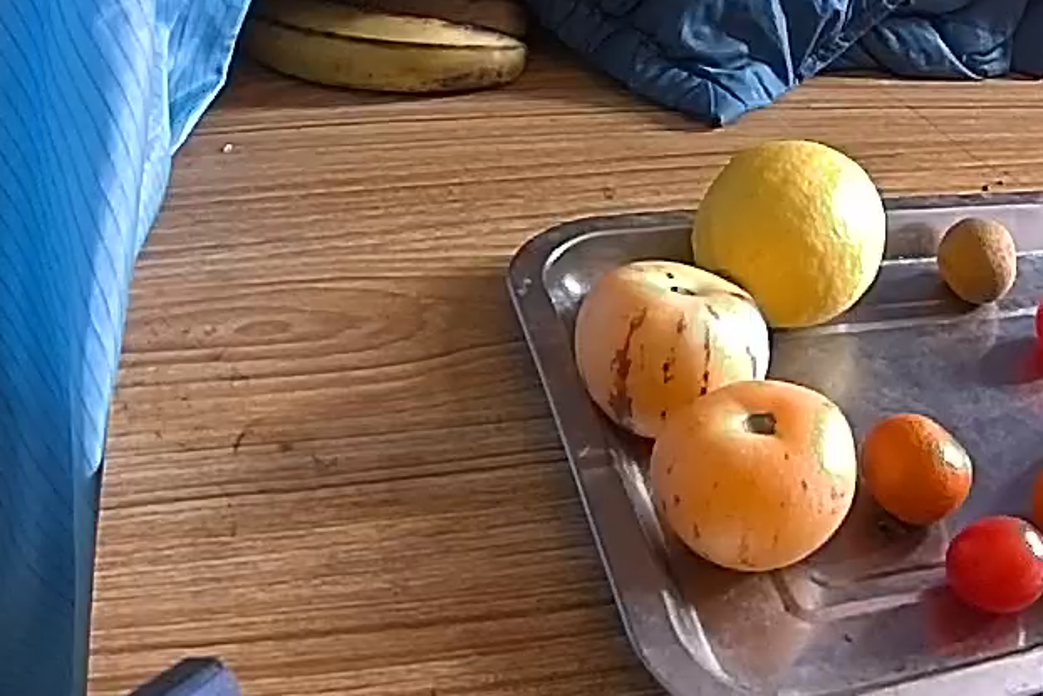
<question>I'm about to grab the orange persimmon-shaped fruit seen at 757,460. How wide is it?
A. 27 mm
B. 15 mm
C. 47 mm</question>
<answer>C</answer>
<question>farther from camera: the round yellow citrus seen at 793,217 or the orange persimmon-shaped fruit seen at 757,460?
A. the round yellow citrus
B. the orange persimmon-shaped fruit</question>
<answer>A</answer>
